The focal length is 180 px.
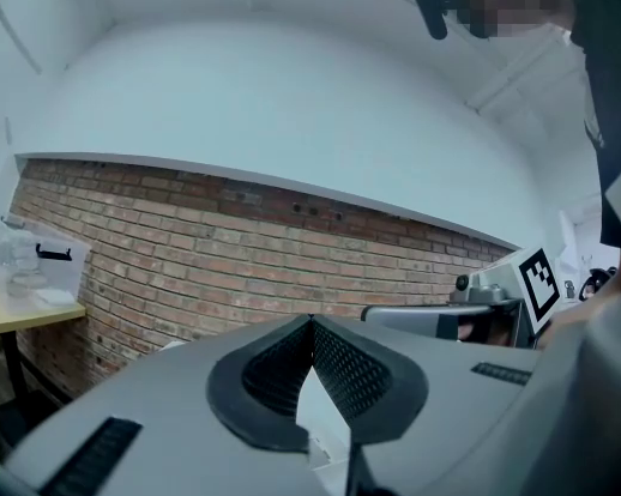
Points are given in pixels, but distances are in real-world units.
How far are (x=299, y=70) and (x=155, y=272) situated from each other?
1.197 meters

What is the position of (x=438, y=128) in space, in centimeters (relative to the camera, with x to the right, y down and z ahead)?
(84.2, -76.2, 87.4)

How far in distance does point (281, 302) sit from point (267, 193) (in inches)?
17.87

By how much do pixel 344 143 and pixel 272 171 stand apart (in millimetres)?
346

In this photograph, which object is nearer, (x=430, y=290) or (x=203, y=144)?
(x=203, y=144)

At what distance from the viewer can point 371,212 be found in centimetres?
83.4

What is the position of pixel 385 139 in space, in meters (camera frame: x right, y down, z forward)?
(0.368, -0.525, 0.746)

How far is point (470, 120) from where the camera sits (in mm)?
1035

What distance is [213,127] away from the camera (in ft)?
1.893

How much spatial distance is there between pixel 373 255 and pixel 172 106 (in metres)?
1.158

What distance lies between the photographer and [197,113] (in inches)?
22.27

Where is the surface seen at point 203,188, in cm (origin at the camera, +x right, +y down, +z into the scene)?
(-46.1, -24.5, 68.0)

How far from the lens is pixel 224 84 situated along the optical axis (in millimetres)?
603

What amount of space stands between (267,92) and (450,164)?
1085 millimetres

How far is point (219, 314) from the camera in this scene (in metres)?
0.642

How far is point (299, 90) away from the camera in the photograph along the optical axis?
26.73 inches

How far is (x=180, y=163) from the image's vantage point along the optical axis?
56.7 cm

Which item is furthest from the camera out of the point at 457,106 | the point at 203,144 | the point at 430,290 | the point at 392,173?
the point at 457,106

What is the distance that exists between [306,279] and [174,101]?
1005 mm

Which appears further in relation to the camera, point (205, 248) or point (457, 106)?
point (457, 106)

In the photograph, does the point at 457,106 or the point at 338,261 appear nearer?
the point at 338,261

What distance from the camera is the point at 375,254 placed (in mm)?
813

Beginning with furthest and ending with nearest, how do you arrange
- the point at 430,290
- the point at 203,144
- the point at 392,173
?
the point at 430,290, the point at 392,173, the point at 203,144
